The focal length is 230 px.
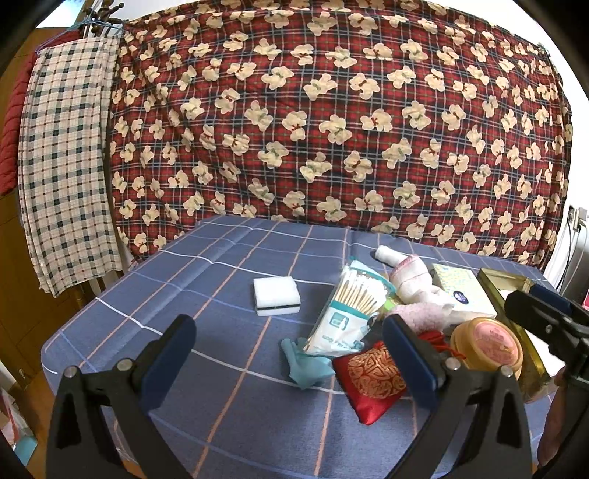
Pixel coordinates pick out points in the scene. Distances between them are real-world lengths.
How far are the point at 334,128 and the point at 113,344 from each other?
57.7cm

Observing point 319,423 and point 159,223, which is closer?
point 319,423

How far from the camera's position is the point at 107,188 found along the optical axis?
2.044 ft

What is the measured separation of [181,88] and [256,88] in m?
0.247

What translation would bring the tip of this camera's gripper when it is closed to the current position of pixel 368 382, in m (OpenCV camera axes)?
(0.072, 0.081, 0.037)

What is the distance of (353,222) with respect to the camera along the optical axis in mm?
573

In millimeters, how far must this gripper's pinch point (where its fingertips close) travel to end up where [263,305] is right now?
154

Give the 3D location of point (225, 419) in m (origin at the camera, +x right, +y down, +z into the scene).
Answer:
(-0.055, 0.148, 0.152)

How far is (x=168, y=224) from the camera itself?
0.702m

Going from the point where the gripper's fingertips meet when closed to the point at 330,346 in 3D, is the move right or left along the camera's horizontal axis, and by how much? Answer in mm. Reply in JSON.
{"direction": "right", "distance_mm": 41}

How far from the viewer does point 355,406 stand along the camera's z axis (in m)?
0.165

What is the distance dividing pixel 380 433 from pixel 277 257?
0.344 metres

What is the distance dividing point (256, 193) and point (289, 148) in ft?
0.517

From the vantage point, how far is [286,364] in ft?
0.716

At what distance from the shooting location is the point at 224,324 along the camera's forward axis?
0.263m

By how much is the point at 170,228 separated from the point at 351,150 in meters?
0.625

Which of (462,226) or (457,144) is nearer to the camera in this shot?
(457,144)

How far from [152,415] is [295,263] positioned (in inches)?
13.12

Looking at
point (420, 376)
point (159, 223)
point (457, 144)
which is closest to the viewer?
point (420, 376)

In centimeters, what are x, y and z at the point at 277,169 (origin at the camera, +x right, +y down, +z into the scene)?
(-2.8, -20.7, 53.7)

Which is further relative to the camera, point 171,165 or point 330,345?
point 171,165

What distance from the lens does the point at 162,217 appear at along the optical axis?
696mm

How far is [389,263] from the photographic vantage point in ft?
1.393

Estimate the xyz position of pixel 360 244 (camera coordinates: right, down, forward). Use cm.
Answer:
(16.9, -1.7, 50.4)

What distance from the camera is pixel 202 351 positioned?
0.220 metres

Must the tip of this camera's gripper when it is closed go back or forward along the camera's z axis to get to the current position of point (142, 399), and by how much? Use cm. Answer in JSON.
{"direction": "back", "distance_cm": 7.9}

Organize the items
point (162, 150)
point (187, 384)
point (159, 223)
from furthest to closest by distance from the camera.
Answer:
point (159, 223), point (162, 150), point (187, 384)
